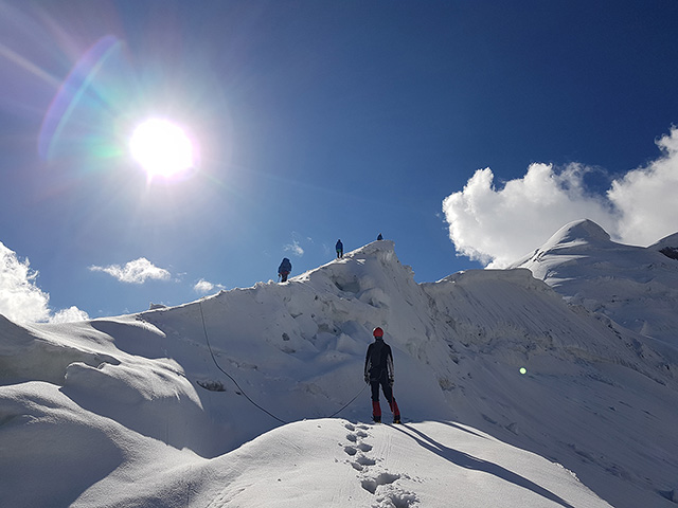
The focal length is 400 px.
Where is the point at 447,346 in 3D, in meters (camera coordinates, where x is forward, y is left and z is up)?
(16.38, -4.42, -3.78)

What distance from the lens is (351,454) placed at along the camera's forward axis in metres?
4.05

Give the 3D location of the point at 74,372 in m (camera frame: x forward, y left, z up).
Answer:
(3.96, 2.60, -1.16)

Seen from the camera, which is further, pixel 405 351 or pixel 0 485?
pixel 405 351

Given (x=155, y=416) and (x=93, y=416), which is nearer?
(x=93, y=416)

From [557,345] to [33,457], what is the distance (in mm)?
23991

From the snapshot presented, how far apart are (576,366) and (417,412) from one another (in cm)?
1728

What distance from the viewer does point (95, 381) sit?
3986 mm

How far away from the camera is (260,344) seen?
7.95m

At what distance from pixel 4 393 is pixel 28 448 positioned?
537mm

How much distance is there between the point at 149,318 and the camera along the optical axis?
22.8 feet

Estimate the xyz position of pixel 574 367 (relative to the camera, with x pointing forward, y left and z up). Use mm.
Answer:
(21062, -12352, -5968)

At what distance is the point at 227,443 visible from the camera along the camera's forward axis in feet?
16.1

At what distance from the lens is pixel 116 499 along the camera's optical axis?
8.93 ft

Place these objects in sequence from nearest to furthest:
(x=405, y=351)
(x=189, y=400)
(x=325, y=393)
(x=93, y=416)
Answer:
(x=93, y=416) → (x=189, y=400) → (x=325, y=393) → (x=405, y=351)

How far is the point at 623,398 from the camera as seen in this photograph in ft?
60.3

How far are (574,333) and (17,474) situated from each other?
26.5 meters

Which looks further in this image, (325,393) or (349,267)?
(349,267)

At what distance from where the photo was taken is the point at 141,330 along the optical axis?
6.25m

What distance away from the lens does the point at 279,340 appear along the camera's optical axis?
8414 millimetres

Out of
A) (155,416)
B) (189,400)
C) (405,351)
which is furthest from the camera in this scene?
(405,351)

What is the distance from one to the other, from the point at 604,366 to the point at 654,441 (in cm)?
857

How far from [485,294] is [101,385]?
2249 cm
